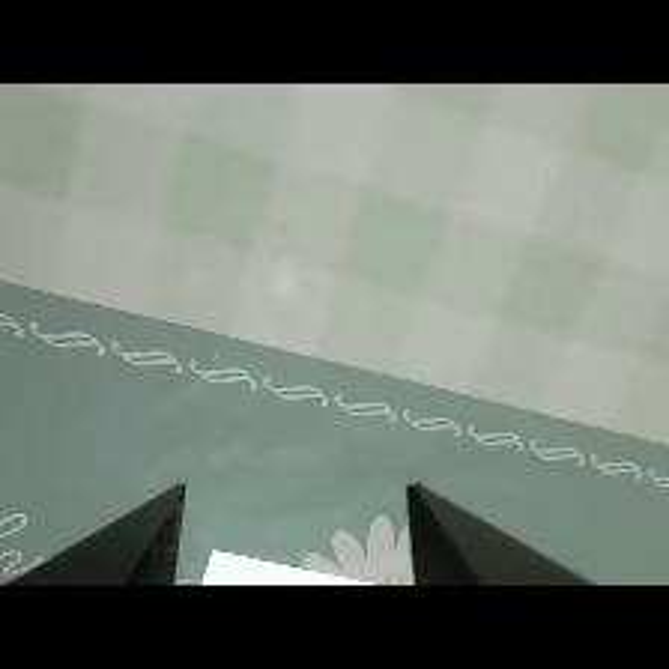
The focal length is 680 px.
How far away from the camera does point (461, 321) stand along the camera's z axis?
0.335 metres

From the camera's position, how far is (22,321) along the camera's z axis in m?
0.312

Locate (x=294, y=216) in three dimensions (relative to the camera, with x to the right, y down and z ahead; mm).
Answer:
(2, -70, 307)

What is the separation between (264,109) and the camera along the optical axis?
0.944 ft

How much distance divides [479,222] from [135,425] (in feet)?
0.621

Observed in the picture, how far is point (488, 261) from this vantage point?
324mm

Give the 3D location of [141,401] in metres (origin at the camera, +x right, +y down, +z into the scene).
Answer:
(-0.072, 0.014, 0.330)

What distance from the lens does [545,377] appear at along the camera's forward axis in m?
0.352

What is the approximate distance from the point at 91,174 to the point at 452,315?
17.8cm

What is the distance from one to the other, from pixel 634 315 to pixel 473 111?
0.134 m

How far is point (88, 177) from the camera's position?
29.0cm

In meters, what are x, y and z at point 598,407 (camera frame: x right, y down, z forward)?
(0.163, 0.019, 0.362)

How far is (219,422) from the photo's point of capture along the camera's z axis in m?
0.338

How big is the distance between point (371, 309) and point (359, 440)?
0.230 feet

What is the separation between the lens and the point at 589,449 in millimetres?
371

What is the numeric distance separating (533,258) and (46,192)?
223 millimetres

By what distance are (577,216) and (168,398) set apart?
0.212m

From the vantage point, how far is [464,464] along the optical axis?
36.5cm
